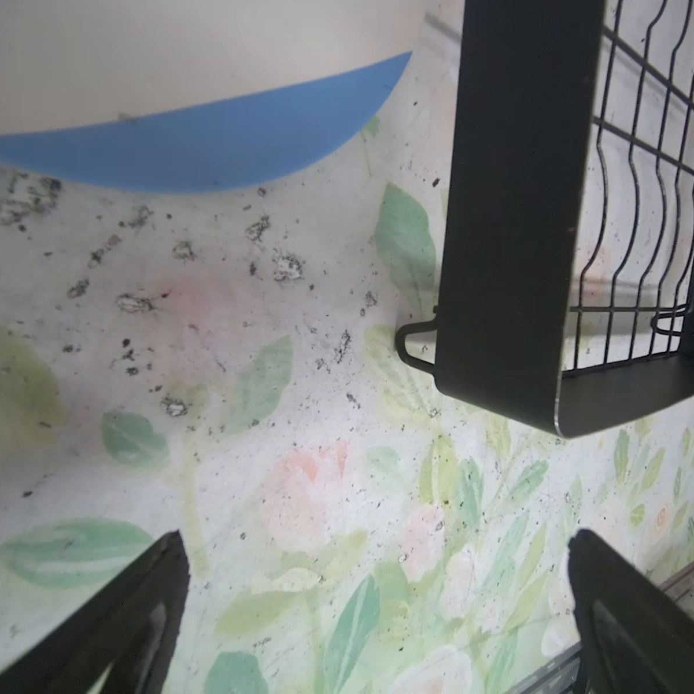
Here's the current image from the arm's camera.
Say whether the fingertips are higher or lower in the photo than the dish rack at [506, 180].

lower

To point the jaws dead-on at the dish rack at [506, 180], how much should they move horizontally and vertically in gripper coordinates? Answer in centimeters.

4.1 right, 7.3 up

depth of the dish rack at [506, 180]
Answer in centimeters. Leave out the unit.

12.2

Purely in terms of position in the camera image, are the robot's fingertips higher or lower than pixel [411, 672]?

higher

